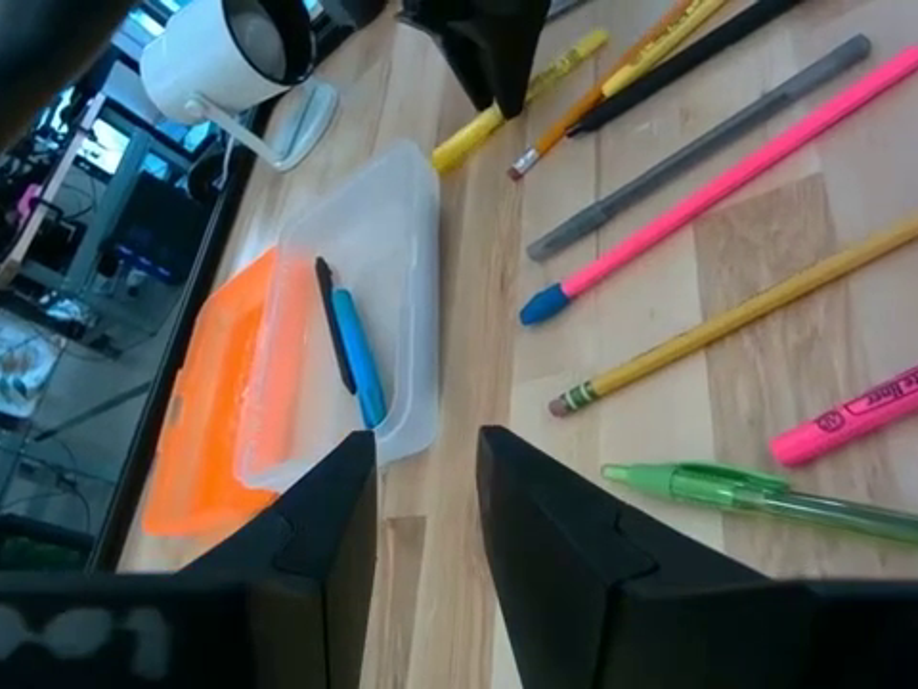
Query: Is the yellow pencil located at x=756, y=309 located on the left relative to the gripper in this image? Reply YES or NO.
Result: NO.
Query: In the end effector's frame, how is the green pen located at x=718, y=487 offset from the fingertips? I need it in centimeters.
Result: 9.9 centimeters right, then 5.3 centimeters down, then 7.4 centimeters forward.
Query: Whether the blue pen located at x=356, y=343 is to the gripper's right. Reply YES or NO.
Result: NO.
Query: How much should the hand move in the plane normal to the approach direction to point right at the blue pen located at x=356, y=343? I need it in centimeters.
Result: 2.3 centimeters left, then 6.8 centimeters down.
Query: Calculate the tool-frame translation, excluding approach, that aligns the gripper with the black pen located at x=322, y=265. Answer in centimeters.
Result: 5.1 centimeters left, then 4.2 centimeters down.
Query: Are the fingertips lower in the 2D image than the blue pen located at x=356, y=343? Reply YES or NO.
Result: YES.
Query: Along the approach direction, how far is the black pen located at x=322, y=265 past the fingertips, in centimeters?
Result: 35.8 centimeters.
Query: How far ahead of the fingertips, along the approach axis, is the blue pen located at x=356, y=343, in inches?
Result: 10.2 inches.
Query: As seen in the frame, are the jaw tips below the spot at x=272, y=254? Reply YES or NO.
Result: YES.
